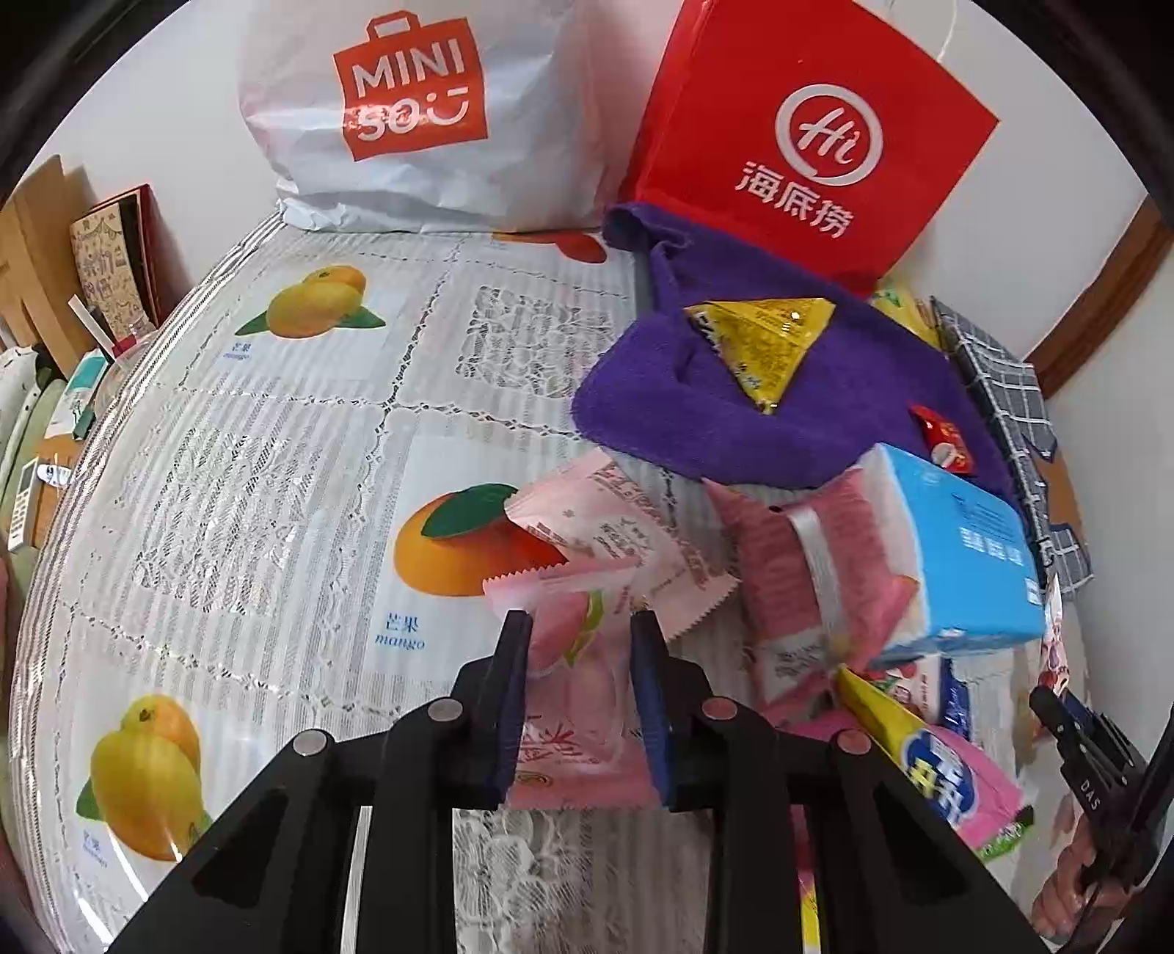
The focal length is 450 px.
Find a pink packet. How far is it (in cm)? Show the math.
Pixel: (588, 508)
Edge pixels: (547, 476), (697, 621)
Size in pixels = sqrt((697 - 547)^2 + (621 - 476)^2) = 209 px
True size: about 7.6 cm
Depth = focal length * true size / size in pixels = 450 * 7.6 / 209 = 16.4 cm
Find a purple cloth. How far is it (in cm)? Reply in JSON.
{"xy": [662, 398], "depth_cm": 17.3}
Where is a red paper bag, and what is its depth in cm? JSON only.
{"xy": [772, 150], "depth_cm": 22.0}
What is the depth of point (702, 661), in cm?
15.7
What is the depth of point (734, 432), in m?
0.175
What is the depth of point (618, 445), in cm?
19.1
